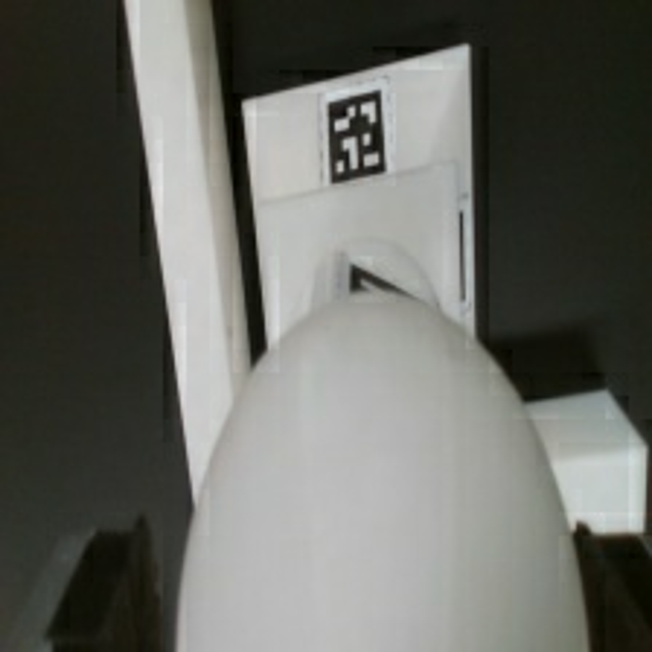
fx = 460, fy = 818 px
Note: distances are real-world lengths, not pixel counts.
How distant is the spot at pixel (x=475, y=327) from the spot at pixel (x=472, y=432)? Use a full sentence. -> Going straight from the spot at pixel (x=472, y=432) to the spot at pixel (x=475, y=327) covers 5.6 in.
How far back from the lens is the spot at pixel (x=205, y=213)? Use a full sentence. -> Along the camera's viewing axis, the spot at pixel (x=205, y=213) is 6.4 in out.
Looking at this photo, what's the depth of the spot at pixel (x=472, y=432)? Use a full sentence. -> The spot at pixel (x=472, y=432) has a depth from the camera of 2.4 in.
